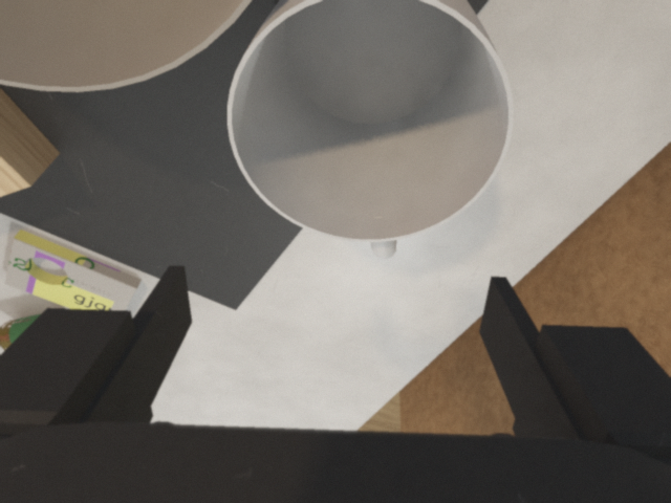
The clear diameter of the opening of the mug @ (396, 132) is 8.0 centimetres.
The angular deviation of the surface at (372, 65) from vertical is 90°.
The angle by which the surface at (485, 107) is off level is 87°.
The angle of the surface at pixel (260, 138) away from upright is 3°.
